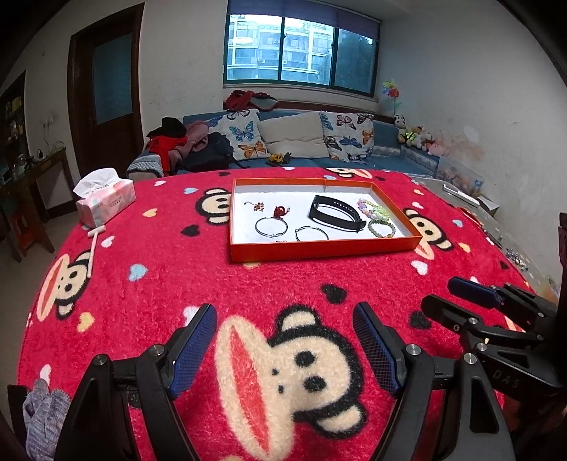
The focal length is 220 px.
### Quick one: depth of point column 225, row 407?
14.1 centimeters.

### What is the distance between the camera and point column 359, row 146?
182.4 centimeters.

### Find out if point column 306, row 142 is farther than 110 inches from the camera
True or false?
False.

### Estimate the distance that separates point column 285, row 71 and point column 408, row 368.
297.5 centimeters.

